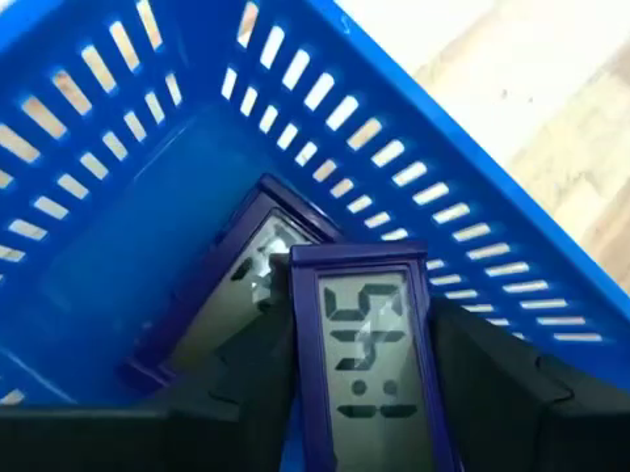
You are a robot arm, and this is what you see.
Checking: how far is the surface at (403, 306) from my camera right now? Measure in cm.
9.8 centimeters.
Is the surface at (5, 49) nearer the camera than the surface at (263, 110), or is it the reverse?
The surface at (5, 49) is nearer.
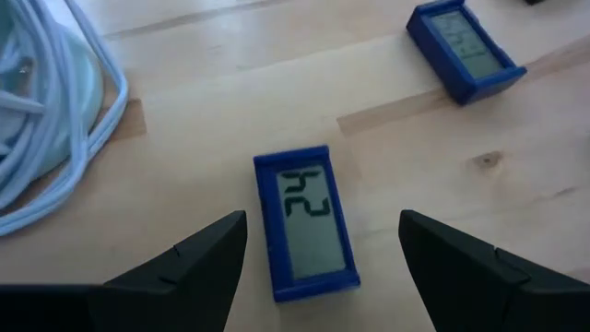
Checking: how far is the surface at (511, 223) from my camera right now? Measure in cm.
14.1 centimeters.
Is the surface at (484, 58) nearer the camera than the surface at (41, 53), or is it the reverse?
The surface at (41, 53) is nearer.
